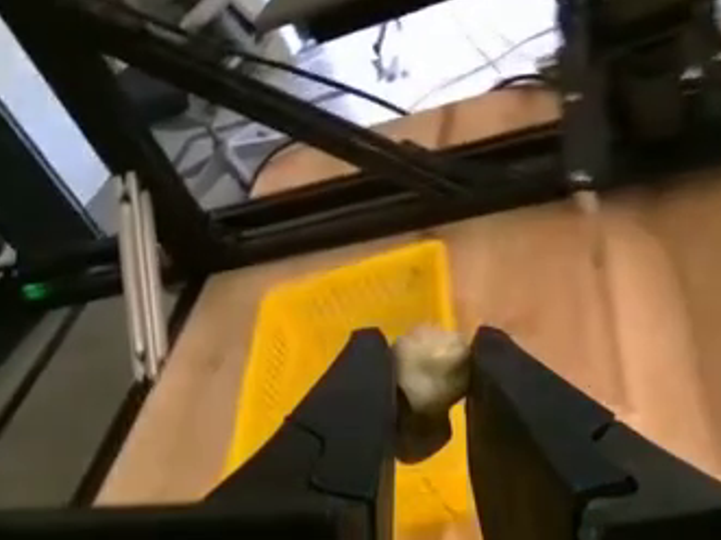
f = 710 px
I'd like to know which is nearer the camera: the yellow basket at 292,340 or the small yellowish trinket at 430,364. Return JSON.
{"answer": "small yellowish trinket"}
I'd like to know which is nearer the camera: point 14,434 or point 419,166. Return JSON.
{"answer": "point 419,166"}
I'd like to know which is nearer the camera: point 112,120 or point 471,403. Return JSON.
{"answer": "point 471,403"}
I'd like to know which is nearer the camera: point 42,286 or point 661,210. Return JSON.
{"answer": "point 661,210"}
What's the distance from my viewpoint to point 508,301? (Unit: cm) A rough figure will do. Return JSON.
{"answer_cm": 42}
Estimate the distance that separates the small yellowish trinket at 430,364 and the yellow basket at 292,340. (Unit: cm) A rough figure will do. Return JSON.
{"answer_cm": 32}
